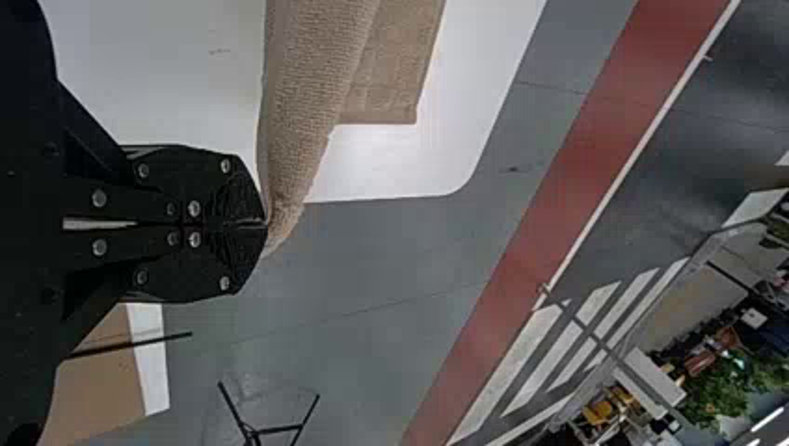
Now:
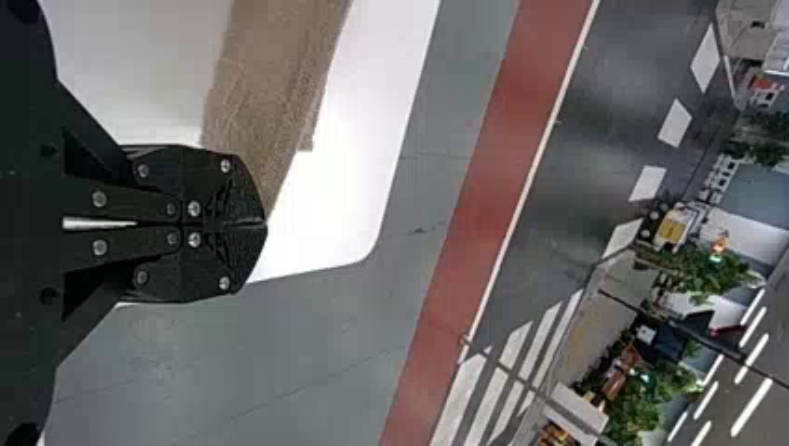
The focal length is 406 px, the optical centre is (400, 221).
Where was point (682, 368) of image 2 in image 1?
[787, 363]
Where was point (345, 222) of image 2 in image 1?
[441, 150]
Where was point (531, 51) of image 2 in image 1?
out of view
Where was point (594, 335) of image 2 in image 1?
[689, 308]
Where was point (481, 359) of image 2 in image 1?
[556, 310]
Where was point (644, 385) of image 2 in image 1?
[737, 370]
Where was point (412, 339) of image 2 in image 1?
[489, 278]
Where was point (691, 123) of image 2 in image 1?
out of view
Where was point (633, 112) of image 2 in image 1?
out of view
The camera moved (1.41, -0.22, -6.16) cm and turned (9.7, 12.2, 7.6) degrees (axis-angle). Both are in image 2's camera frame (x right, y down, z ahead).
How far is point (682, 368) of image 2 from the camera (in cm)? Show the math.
Same point in image 1: (787, 363)
Lens distortion: small
Corrected for the turn = (787, 363) rotated by (-9.7, -12.2, -7.6) degrees = (682, 371)
Shift in y = 371 − 368 = 3 px, too small to triangulate
Estimated depth ≈ 1124.7 cm
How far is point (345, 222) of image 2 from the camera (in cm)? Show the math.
Same point in image 1: (441, 150)
Lens distortion: small
Corrected for the turn = (441, 150) rotated by (-9.7, -12.2, -7.6) degrees = (349, 220)
Shift in x = 349 − 345 = 4 px, too small to triangulate
Estimated depth ≈ 54.7 cm
